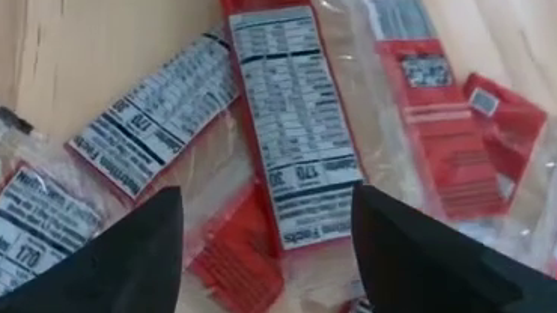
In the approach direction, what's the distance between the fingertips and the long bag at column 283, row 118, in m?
Approx. 0.104 m.

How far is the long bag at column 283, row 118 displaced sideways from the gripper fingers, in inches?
Roughly 0.6 in to the right.

